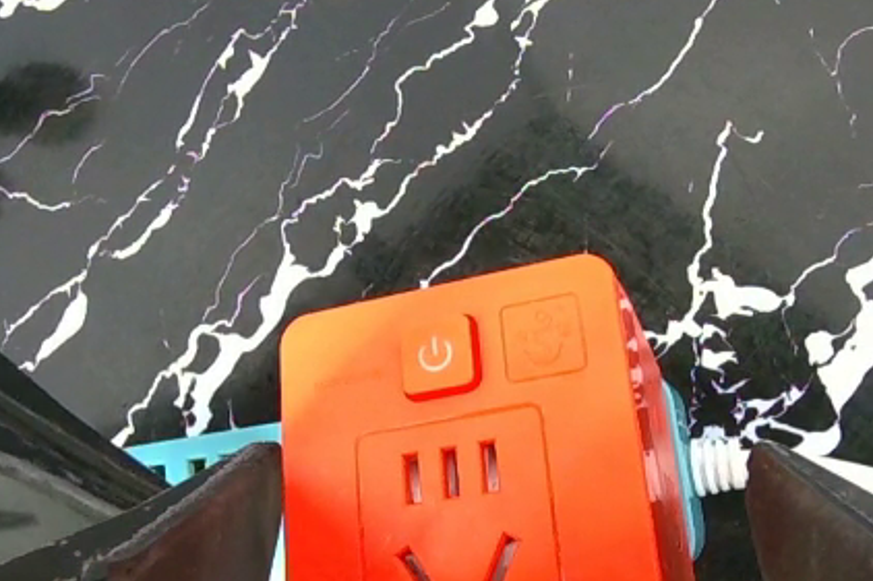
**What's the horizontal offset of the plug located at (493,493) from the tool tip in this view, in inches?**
Left 0.1 inches

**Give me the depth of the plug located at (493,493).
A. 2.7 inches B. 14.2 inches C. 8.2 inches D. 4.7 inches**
D

